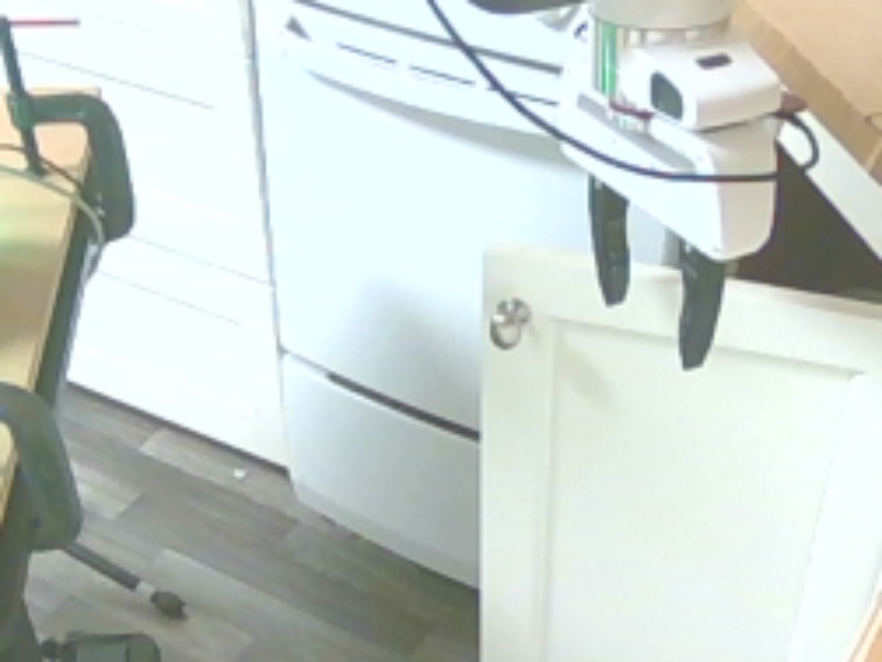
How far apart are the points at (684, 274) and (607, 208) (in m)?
0.10
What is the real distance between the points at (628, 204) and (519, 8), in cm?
19.6
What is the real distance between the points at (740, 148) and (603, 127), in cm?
13.5
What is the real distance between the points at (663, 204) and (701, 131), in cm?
7.7
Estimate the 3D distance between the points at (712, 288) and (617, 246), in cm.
9.8
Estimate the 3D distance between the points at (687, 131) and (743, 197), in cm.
5.0
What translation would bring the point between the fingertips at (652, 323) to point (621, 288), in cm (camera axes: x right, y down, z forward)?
-2.0, -2.5, 2.5
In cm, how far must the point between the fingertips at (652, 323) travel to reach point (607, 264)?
5.3
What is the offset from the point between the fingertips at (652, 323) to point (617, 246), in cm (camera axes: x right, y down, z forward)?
-2.3, -5.3, 0.6
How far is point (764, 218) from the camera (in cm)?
80.3
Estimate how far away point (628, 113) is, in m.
0.83
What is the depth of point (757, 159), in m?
0.79
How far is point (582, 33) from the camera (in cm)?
91.5
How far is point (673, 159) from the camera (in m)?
0.83
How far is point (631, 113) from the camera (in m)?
0.83
